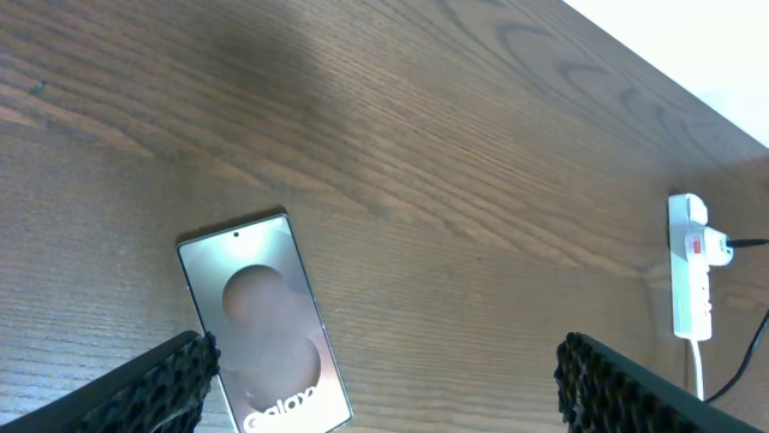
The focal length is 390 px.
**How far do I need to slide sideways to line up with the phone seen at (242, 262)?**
Maybe 3.9 inches to the left.

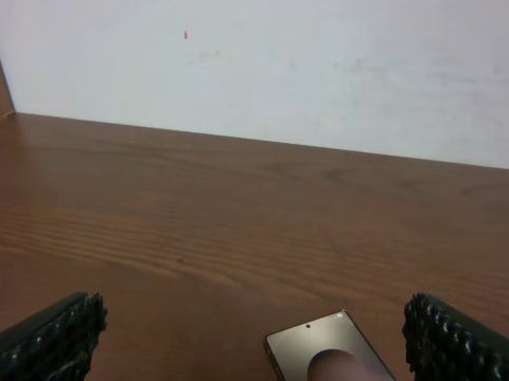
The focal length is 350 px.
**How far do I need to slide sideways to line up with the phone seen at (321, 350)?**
Maybe 2.0 inches to the right.

